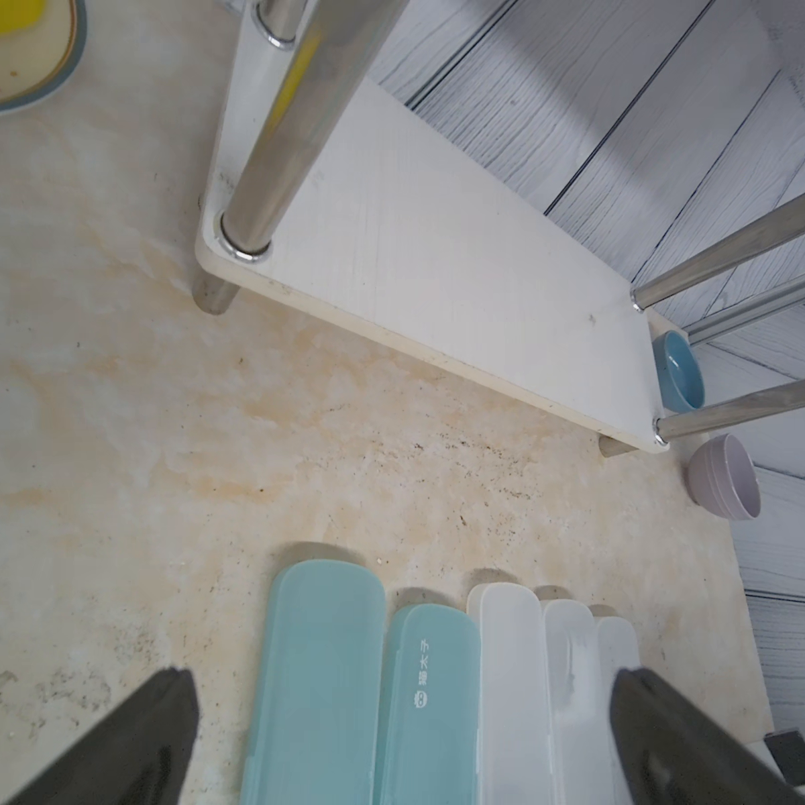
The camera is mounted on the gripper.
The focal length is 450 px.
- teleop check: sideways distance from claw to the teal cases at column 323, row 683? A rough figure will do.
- 0.04 metres left.
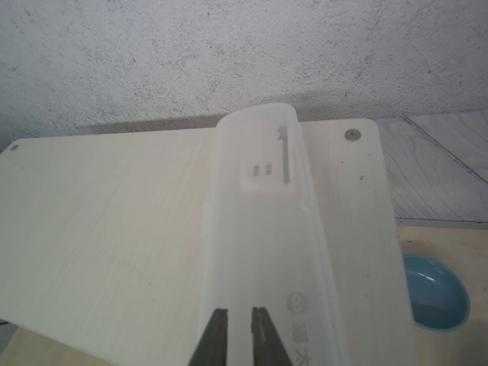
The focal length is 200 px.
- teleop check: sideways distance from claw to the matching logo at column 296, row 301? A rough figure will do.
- 0.03 metres right.
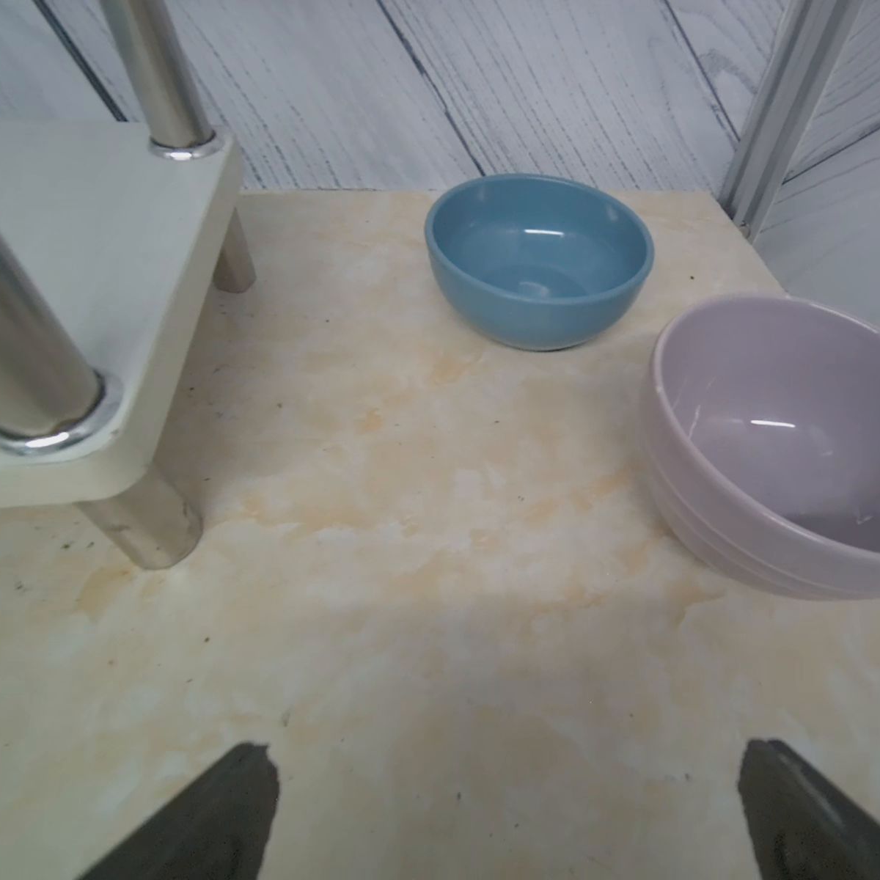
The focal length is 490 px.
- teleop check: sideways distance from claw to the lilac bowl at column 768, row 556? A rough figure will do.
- 0.07 metres right.
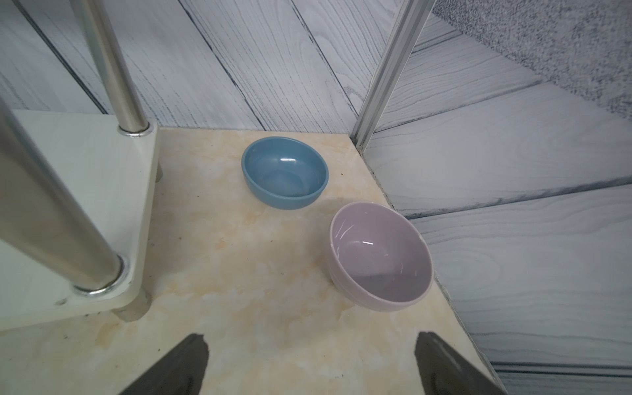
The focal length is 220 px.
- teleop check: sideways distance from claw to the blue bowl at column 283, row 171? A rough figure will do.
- 0.05 metres left.
